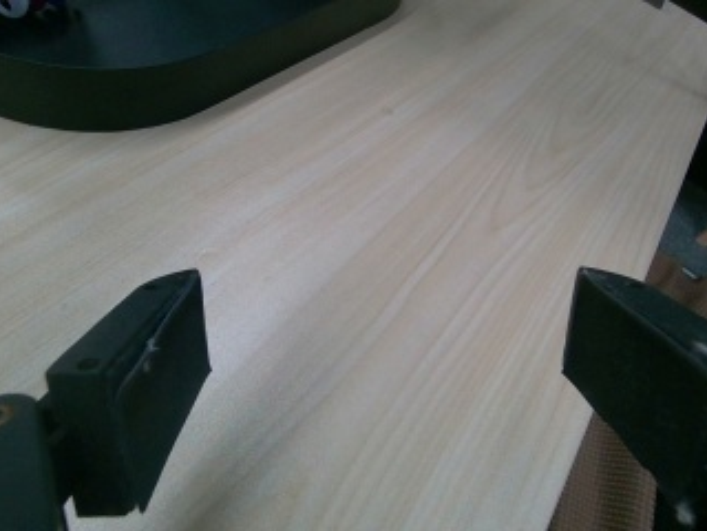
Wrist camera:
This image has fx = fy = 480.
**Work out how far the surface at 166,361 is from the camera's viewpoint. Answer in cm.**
About 7.9 cm.

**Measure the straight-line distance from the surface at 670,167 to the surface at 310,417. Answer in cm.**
Roughly 27.8 cm in a straight line.

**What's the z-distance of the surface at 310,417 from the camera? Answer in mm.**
About 153 mm.

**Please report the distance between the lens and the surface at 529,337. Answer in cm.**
Maybe 19.5 cm.

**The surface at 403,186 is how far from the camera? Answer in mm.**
221 mm, roughly.

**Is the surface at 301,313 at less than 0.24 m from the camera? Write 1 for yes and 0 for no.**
1

